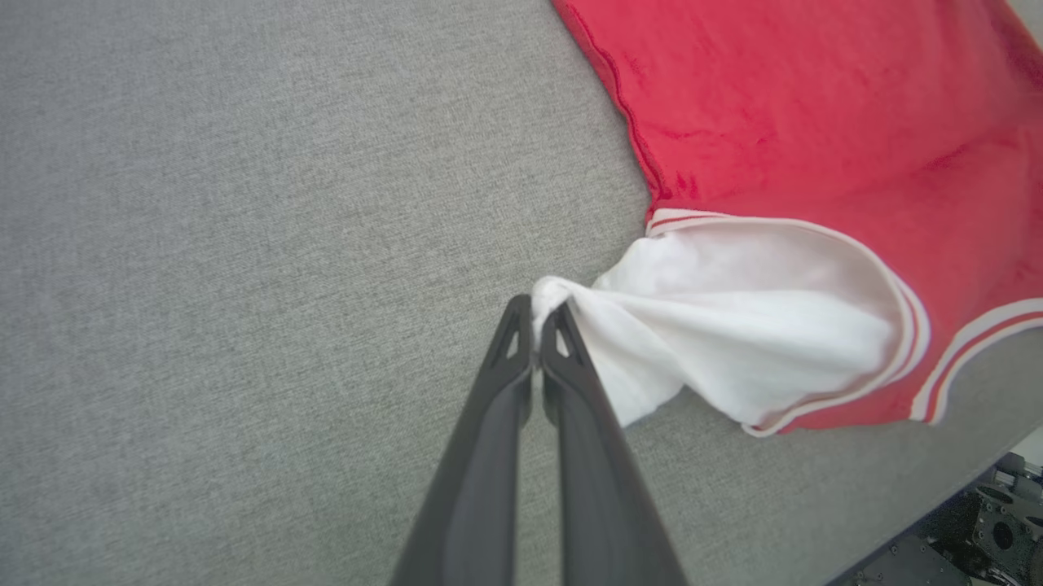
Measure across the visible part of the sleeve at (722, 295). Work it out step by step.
Real size ≈ 6.7 cm
Edges: (718, 410), (726, 217)
Size in the image = sqrt((726 - 718)^2 + (410 - 217)^2) = 193 px
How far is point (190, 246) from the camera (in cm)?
15.0
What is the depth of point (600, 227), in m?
0.171
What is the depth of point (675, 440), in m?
0.157
